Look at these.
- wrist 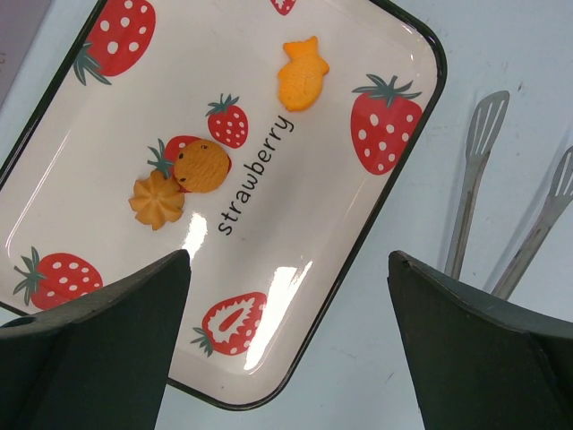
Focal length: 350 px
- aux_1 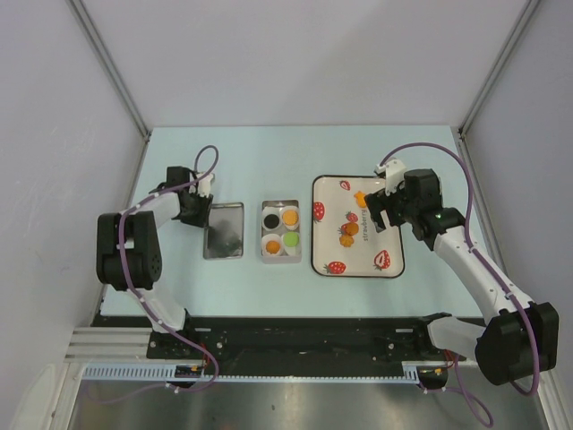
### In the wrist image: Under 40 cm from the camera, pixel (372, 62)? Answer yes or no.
Yes

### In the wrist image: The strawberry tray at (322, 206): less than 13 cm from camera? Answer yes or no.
No

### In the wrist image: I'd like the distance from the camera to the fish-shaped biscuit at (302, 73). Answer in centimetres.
About 27.8 cm

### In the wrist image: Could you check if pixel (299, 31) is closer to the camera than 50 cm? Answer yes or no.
Yes

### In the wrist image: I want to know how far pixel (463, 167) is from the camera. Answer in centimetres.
About 31.2 cm

